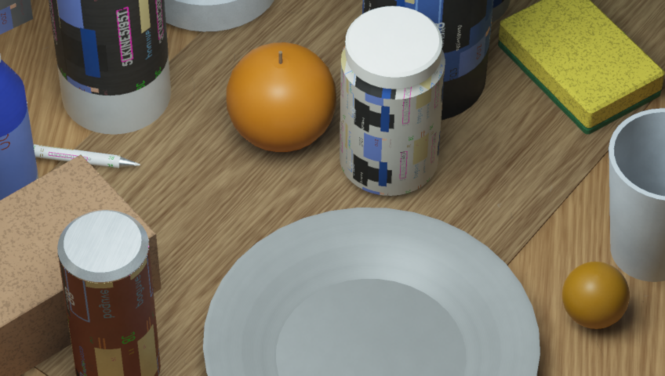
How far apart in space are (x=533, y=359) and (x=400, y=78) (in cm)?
19.4

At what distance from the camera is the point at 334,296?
1395 millimetres

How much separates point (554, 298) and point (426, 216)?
99mm

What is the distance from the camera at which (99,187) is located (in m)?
1.380

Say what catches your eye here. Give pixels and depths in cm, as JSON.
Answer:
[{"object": "ball", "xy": [595, 294], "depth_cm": 135.7}, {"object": "jar", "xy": [391, 100], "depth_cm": 137.2}]

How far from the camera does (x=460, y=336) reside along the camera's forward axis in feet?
4.515

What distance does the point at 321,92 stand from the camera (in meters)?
1.438

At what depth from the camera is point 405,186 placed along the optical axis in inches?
56.74

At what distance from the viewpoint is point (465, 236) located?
140.5cm

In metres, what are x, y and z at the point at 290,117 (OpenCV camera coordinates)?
(-0.028, -0.047, 1.429)

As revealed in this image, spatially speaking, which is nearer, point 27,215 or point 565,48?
point 27,215

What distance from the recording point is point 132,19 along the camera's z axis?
1405 millimetres

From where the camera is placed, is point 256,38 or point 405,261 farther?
point 256,38

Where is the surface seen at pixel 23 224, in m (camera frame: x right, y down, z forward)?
(-0.194, 0.023, 1.360)

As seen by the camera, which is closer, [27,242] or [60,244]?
[60,244]

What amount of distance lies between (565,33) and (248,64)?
0.231m

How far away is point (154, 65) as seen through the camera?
145.4 cm

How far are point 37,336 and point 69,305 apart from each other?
7.2 cm
